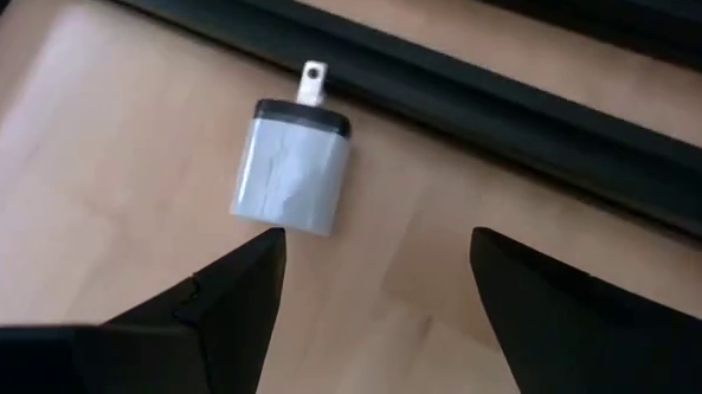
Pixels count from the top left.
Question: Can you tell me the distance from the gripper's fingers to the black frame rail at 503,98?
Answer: 57 mm

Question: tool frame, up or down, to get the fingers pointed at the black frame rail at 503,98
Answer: up

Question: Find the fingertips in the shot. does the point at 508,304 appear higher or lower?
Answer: lower

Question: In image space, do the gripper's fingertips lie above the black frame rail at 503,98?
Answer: no

